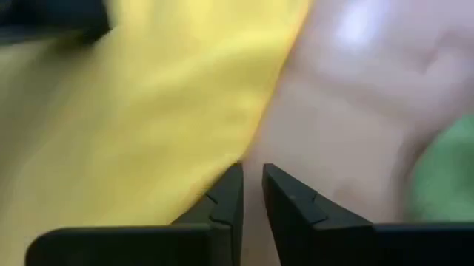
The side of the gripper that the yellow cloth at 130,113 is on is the left.
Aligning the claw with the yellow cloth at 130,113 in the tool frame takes 6.6 centimeters to the left and 2.1 centimeters up.
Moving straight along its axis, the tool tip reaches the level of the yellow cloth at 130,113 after 2.6 centimeters.
